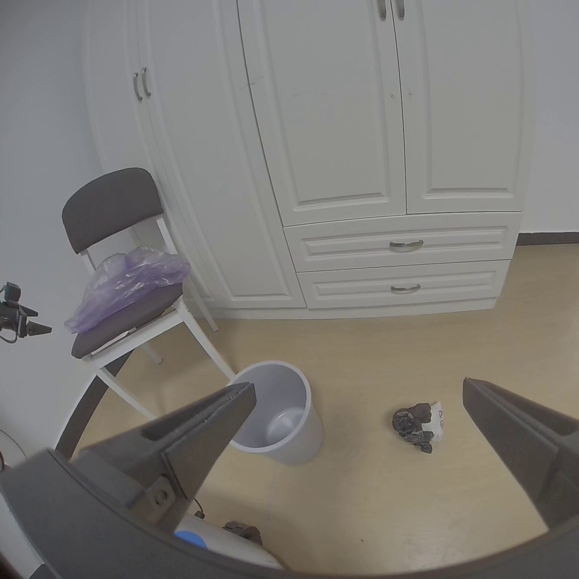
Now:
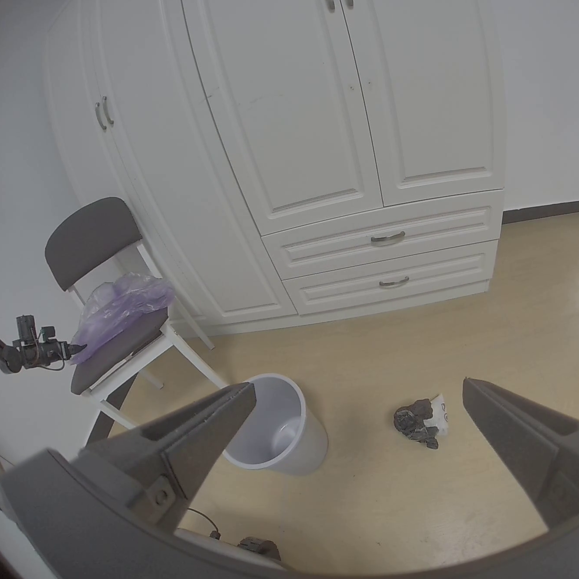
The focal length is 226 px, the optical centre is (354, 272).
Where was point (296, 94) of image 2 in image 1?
[338, 95]
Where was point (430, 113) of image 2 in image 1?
[463, 130]
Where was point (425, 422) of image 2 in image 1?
[423, 426]
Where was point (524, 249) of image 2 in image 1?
[533, 272]
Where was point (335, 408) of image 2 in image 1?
[334, 403]
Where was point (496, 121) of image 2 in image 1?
[524, 146]
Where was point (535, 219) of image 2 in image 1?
[547, 244]
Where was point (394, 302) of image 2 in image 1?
[402, 307]
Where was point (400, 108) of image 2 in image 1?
[435, 122]
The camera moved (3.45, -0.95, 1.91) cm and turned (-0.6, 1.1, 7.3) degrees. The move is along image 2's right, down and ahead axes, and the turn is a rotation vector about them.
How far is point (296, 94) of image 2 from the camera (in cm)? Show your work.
Match in image 1: (338, 95)
Lens distortion: too large to triangulate
Depth by eye ~ 46.2 cm
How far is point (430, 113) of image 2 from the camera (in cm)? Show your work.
Match in image 1: (463, 130)
Lens distortion: too large to triangulate
Depth by eye ~ 49.6 cm
